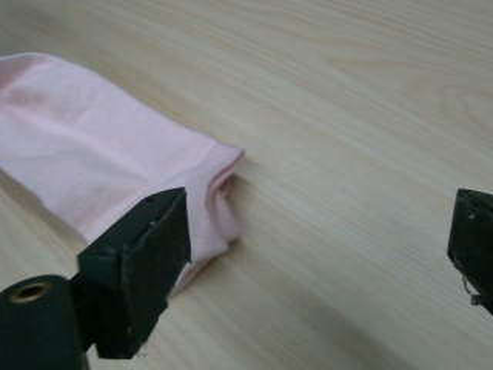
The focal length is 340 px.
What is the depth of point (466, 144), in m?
0.189
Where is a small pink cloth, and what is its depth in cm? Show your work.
Pixel: (83, 144)
Edge pixels: (64, 220), (129, 95)
Size in the image = √((129 - 64)² + (220 - 95)²) = 141 px
Real size ≈ 7.8 cm
Depth = focal length × real size / size in the image = 340 × 7.8 / 141 = 18.8 cm
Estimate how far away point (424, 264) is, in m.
0.159
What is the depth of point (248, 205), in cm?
18.1
